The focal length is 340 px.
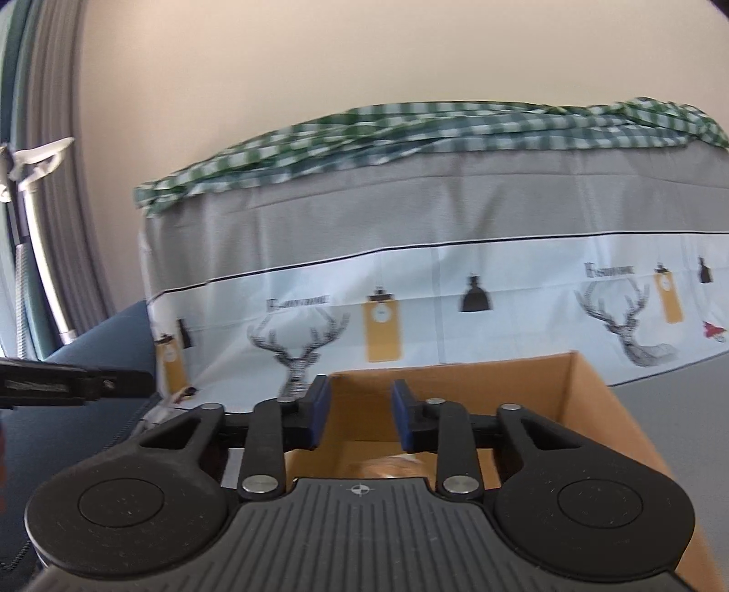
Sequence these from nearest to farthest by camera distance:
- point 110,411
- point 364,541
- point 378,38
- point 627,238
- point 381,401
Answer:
point 364,541
point 381,401
point 110,411
point 627,238
point 378,38

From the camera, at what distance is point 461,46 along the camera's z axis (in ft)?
2.054

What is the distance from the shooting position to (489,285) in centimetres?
57.2

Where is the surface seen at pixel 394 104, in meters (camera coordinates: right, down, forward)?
(0.078, -0.465, 0.686)

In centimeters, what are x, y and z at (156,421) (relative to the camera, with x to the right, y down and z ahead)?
(-36.1, 20.6, 50.1)

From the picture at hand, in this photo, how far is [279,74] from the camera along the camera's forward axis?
0.685 metres

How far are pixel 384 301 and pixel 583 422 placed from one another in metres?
0.377

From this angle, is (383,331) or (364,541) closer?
(364,541)

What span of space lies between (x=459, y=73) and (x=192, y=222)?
69.7 centimetres

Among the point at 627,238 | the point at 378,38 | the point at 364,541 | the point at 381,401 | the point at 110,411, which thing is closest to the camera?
the point at 364,541

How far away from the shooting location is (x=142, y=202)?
59.1cm

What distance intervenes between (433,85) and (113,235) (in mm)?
1004

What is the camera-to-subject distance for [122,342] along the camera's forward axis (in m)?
0.496

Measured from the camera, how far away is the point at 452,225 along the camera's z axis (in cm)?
56.9

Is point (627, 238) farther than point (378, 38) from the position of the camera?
No

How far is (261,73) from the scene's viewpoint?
685 millimetres

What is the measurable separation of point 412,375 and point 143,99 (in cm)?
102.7

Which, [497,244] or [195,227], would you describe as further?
[195,227]

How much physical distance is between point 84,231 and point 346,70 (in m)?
0.913

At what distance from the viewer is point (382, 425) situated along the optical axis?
378 millimetres

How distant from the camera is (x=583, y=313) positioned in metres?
0.532

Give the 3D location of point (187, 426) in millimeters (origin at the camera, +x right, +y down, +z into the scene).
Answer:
(-47, 33, 80)

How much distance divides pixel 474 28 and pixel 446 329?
29.41 inches
